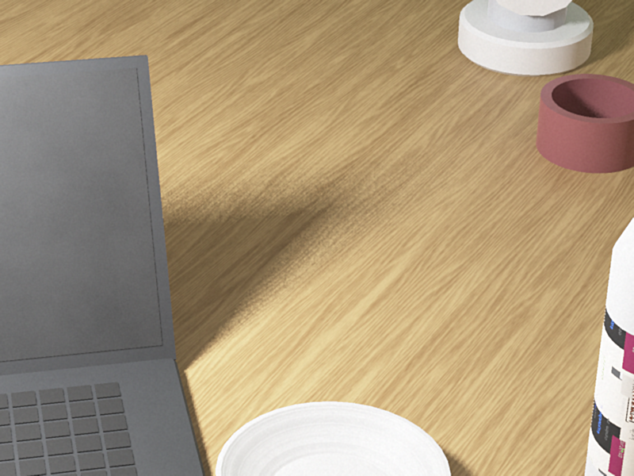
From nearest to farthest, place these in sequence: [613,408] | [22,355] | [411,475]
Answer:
1. [613,408]
2. [411,475]
3. [22,355]

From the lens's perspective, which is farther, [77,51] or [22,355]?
[77,51]

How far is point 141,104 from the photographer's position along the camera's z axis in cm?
128.7

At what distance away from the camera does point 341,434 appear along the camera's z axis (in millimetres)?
1213

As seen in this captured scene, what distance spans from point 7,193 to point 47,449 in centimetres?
19.0

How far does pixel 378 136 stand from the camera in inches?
63.06

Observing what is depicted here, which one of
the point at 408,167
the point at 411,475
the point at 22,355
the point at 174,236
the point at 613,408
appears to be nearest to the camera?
the point at 613,408

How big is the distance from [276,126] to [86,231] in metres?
0.37

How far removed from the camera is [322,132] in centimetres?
160.6

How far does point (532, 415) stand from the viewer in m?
1.25

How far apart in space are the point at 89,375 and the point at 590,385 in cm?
35.2

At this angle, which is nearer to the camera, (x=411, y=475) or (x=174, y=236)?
(x=411, y=475)

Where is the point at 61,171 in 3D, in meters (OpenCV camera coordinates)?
(-0.179, -0.046, 1.274)

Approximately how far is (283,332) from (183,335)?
0.240ft

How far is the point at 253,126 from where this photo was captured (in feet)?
5.29

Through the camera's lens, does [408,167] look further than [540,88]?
No

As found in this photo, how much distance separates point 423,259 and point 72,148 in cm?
30.7

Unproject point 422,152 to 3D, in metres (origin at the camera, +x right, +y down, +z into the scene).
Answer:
(0.092, -0.074, 1.577)

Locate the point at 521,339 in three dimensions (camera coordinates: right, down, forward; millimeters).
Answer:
(150, 75, 1334)

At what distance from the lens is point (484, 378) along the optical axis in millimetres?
1291

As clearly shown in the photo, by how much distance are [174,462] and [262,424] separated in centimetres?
6.5

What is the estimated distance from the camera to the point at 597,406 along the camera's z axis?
3.695 ft

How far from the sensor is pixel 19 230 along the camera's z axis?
126.6 centimetres
